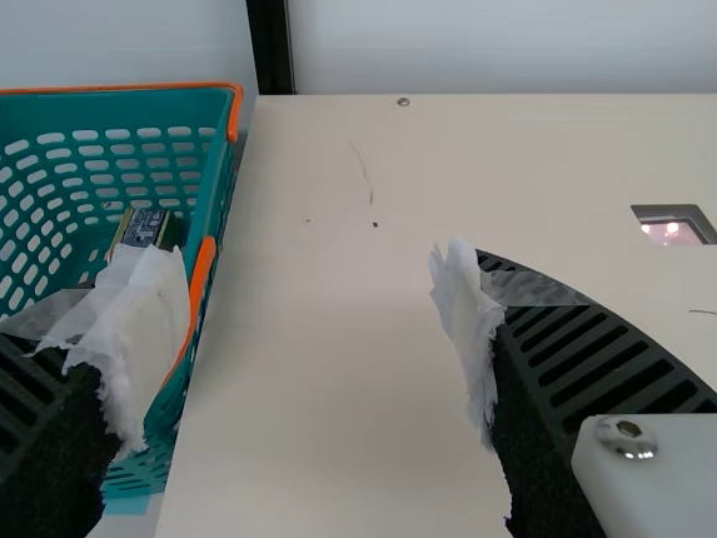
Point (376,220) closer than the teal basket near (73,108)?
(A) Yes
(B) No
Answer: A
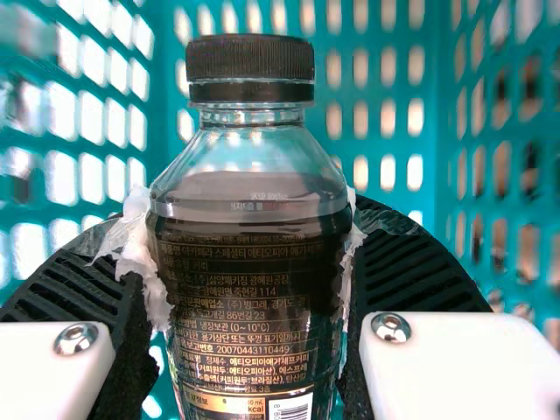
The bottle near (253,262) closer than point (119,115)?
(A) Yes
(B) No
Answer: A
